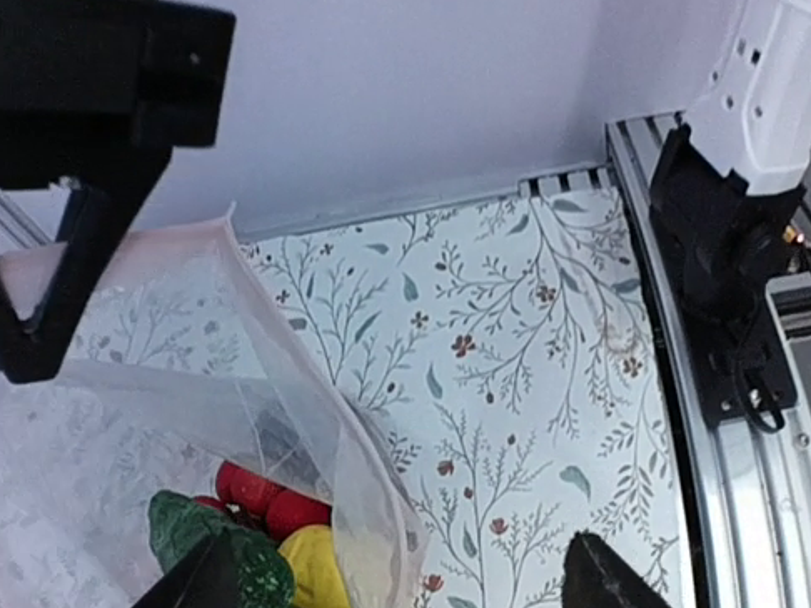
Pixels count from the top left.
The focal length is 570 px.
Tell me the sideways offset of the toy fruit at (261, 600) relative to the end effector.
[A] right 5 cm [B] left 5 cm
[B] left 5 cm
How deep is the toy fruit at (261, 600) relative to the fingertips, in the gripper's pointing direction?
[A] 3 cm [B] 5 cm
[B] 5 cm
What vertical jog, in the gripper's own frame, puts the fingertips in line with the toy fruit at (261, 600)?
[A] up 10 cm [B] down 10 cm
[B] down 10 cm
